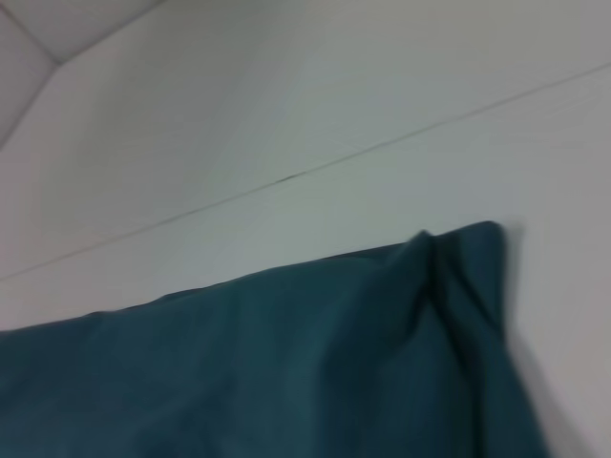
Q: Need to know the nearer one: the spot at (136, 140) or the spot at (506, 442).
A: spot at (506, 442)
Q: How far is the spot at (114, 364) from me, looking through this camera in centimetres? Digits only.
A: 44.5
Q: Assess if the spot at (31, 321) is at a larger distance from the camera than the spot at (360, 397). Yes or no?
A: Yes.
